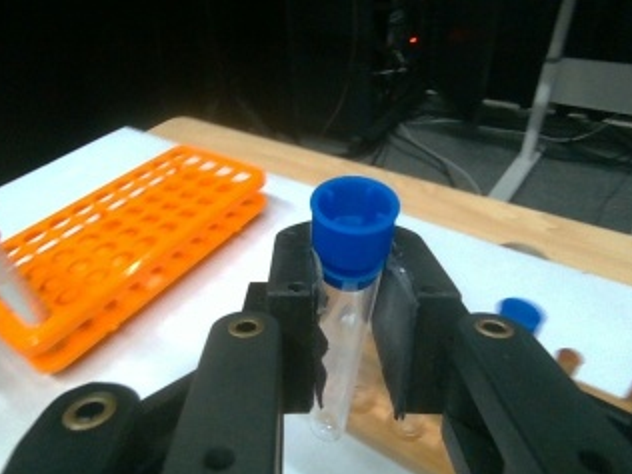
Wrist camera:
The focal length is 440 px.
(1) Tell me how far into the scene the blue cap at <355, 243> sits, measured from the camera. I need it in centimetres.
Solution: About 7.0 cm
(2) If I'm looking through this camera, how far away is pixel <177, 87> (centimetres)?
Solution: About 152.5 cm
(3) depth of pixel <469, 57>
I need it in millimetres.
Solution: About 1610 mm
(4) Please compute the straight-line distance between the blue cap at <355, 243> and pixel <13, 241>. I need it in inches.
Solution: About 14.5 in
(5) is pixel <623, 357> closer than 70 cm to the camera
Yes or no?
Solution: Yes
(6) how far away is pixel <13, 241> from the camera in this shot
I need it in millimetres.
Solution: About 339 mm
